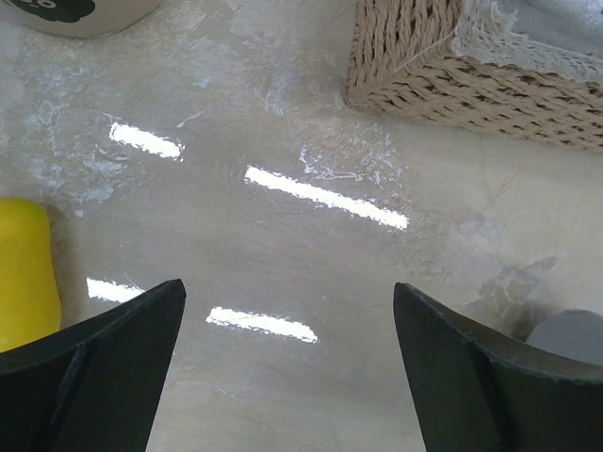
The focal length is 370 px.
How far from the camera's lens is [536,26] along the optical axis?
131 mm

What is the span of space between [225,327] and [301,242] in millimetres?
86

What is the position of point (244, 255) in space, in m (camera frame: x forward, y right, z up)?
(0.275, -0.047, -0.020)

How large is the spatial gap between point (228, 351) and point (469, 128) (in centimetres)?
26.3

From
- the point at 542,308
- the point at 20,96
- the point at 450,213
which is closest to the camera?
the point at 20,96

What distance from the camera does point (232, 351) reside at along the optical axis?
279 mm

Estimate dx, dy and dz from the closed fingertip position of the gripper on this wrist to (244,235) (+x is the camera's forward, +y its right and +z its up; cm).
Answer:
(12.5, -3.9, 1.9)

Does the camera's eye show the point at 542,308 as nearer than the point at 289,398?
No

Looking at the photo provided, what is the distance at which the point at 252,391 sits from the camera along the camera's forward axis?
28.6cm

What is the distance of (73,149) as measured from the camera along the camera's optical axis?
0.781 feet

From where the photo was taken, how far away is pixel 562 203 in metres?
0.354

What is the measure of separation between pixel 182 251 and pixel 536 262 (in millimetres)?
324

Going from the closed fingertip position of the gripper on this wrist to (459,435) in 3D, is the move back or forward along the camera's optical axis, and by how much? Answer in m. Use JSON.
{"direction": "back", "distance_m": 0.063}

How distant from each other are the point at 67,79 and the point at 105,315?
0.202 metres

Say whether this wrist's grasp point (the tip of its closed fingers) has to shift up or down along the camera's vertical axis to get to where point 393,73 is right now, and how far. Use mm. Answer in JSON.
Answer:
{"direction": "up", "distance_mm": 114}

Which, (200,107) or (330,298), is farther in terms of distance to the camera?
(330,298)

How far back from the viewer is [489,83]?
8.01 inches

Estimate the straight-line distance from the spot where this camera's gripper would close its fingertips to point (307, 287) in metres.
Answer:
0.144

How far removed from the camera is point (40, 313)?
0.209m

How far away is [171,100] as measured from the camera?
25.1cm

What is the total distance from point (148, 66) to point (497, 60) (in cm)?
21.2

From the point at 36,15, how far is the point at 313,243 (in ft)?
0.724

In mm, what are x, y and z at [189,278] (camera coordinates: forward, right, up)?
(265, -85, -36)

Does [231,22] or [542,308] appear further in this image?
[542,308]

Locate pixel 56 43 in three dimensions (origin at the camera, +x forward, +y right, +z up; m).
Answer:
(0.230, -0.159, 0.117)

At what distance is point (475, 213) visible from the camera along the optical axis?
1.072 ft

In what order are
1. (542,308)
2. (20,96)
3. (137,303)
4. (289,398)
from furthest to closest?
(542,308)
(289,398)
(20,96)
(137,303)
